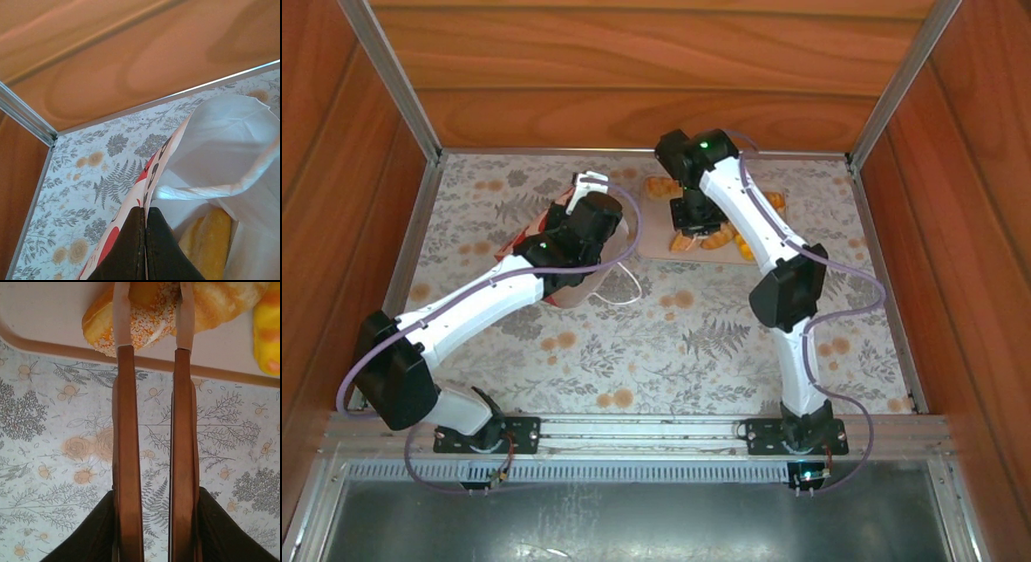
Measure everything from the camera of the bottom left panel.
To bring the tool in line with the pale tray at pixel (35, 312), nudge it left.
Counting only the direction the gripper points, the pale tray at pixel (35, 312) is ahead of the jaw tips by 16.4 cm.
